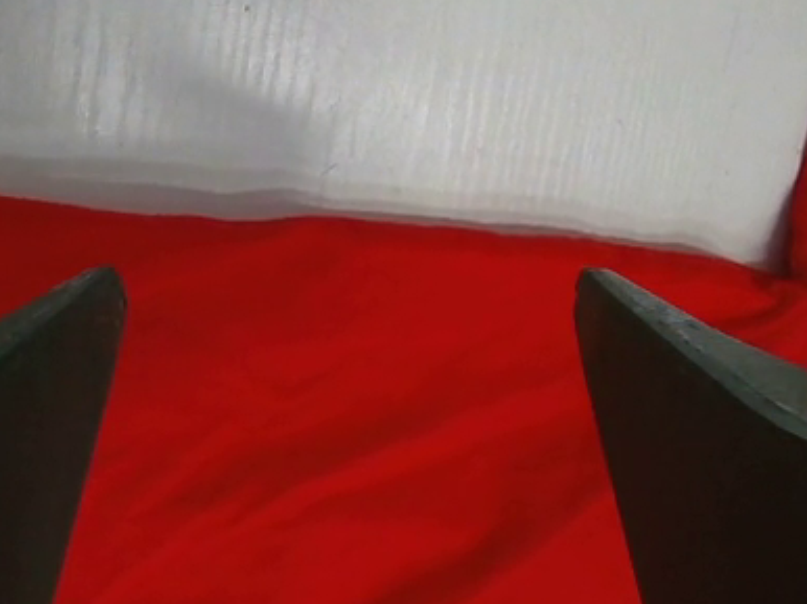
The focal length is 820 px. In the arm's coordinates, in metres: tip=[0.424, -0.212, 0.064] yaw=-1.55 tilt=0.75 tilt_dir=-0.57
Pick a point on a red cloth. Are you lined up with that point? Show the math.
Red cloth: at (346, 483)
Spot straight below the gripper: (255, 217)
Gap right in the picture ≈ 0.022 m
Gap up in the picture ≈ -0.077 m
Picture right, in the arm's axes = (cos(yaw), sin(yaw)) = (cos(-1.55), sin(-1.55)) = (0.021, -1.000)
Picture up, in the arm's axes = (-sin(yaw), cos(yaw)) = (1.000, 0.021)
Move = gap right × picture right + gap up × picture up = 0.022 × (0.021, -1.000) + (-0.077) × (1.000, 0.021) = (-0.077, -0.024) m
Target = tip + move = (0.424, -0.212) + (-0.077, -0.024) = (0.347, -0.236) m
Length of the move = √((-0.077)² + (-0.024)²) = 0.081 m
Lined up (within 0.02 m)? 0.081 ≥ 0.02, so no
